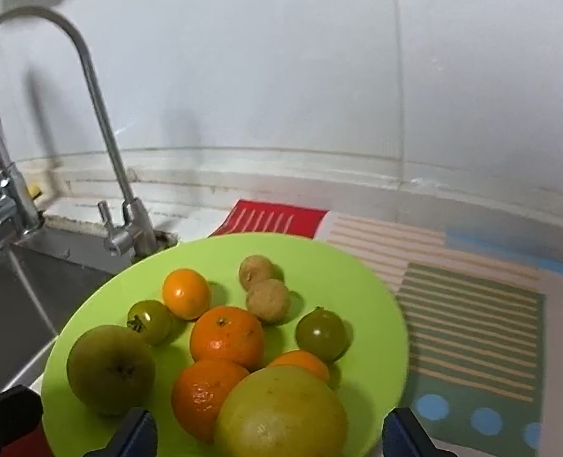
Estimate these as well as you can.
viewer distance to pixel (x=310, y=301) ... 9.5 in
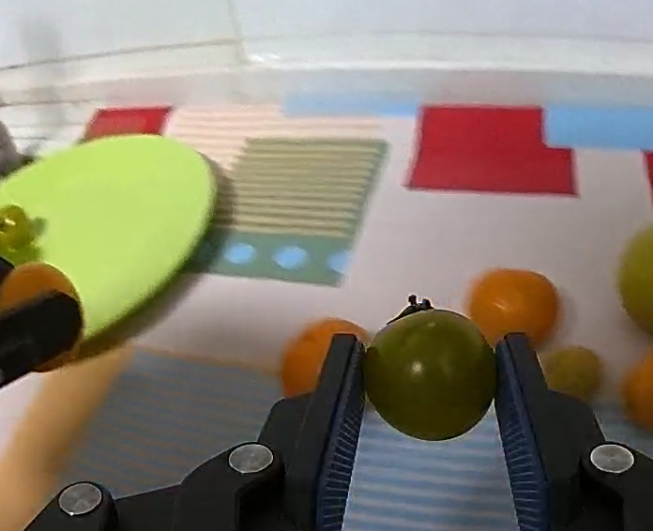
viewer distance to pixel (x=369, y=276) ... 11.8 in
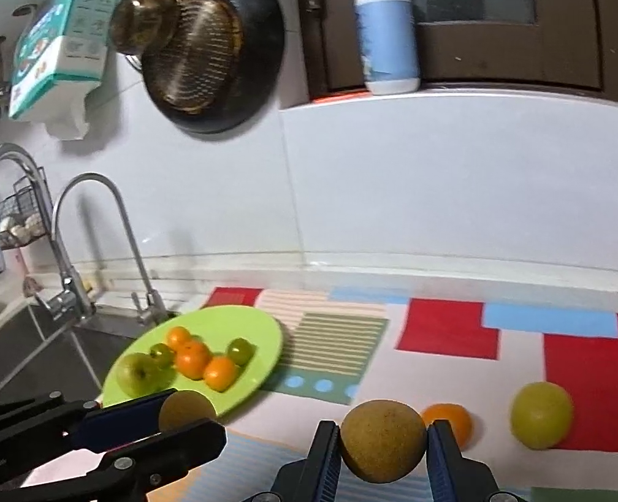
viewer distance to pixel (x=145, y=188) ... 23.0 in
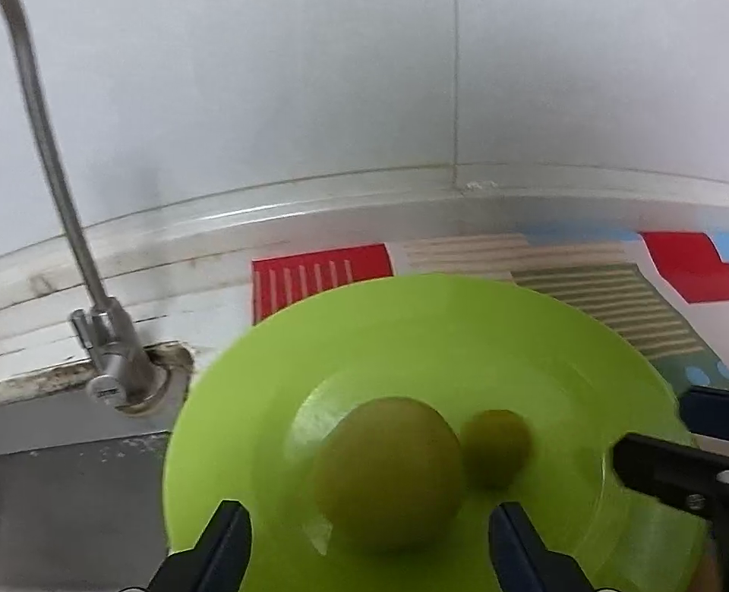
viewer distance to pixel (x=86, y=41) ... 8.6 in
